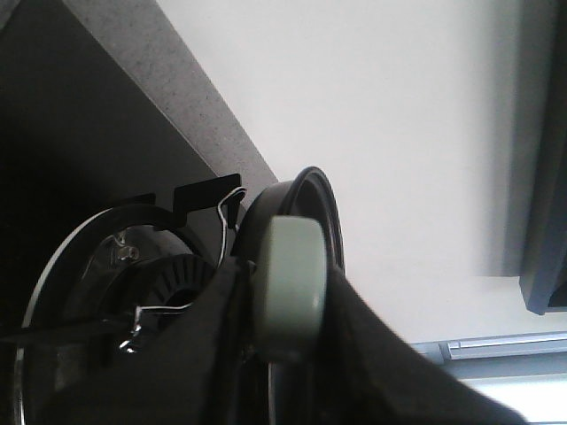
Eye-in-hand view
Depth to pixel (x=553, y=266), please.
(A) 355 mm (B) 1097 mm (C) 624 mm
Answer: C
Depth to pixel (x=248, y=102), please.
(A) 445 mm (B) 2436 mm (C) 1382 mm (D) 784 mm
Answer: A
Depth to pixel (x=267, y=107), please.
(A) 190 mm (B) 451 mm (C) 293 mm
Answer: B
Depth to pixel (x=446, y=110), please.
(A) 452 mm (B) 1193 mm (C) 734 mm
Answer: A
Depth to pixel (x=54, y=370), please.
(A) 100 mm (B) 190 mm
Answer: B
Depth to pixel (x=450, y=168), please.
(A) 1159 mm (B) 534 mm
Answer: B
